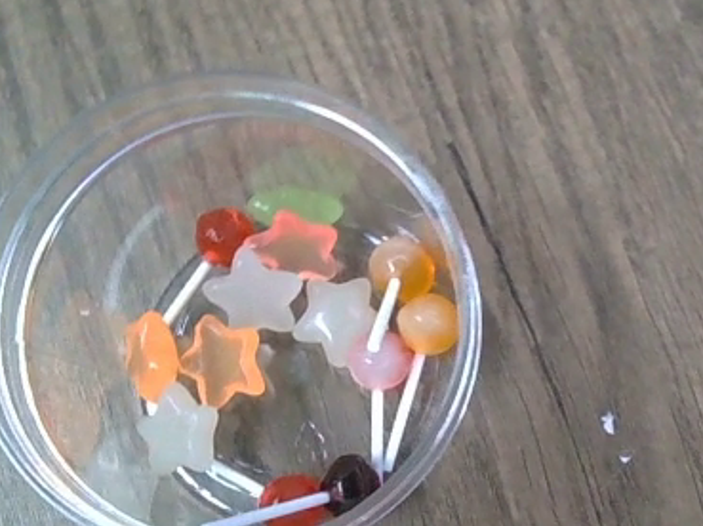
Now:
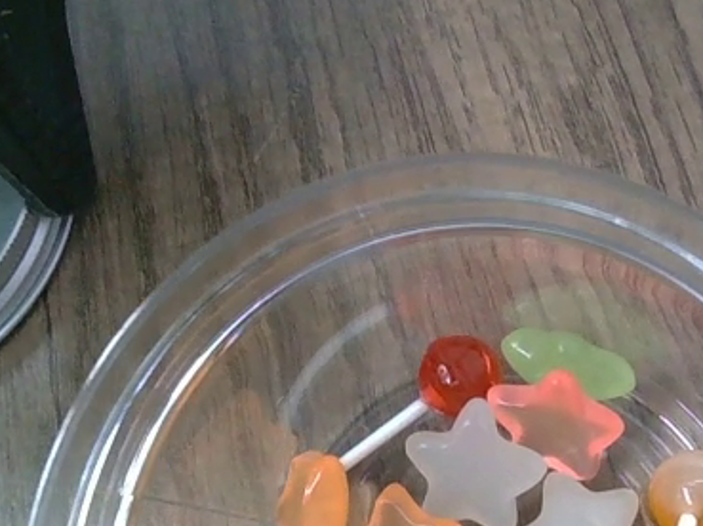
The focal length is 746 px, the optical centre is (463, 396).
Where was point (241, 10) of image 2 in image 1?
out of view
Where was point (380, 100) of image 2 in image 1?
out of view
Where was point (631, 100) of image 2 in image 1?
out of view
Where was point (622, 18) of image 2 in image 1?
out of view
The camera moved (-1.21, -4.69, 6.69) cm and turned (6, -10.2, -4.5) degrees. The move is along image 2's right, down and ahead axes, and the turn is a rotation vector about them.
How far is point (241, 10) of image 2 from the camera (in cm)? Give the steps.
Match in image 1: out of view, so can't triangulate
Depth ≈ 16.4 cm
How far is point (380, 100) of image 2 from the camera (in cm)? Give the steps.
Match in image 1: out of view, so can't triangulate
Depth ≈ 15.3 cm
